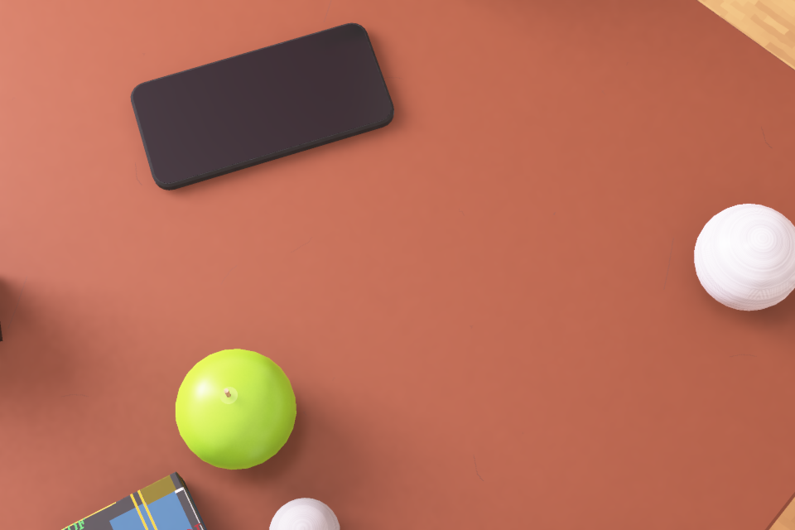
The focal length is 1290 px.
(1) I'm wondering how far the phone located at (261, 106) is from the ball located at (747, 257). Round it.
Solution: 0.31 metres
(2) Pixel (782, 55) closer than the phone located at (261, 106)? (Y/N)
Solution: N
(3) So how far away from us is pixel (16, 411) in this picture? Round it.
Solution: 0.76 metres
(4) Pixel (536, 281) from pixel (508, 459), distance? Round it.
Solution: 0.11 metres
(5) The ball located at (747, 257) is it farther from camera than pixel (26, 77)? (Y/N)
Solution: N
(6) Check: pixel (243, 412) nearer than 1.2 metres to camera? (Y/N)
Solution: Y
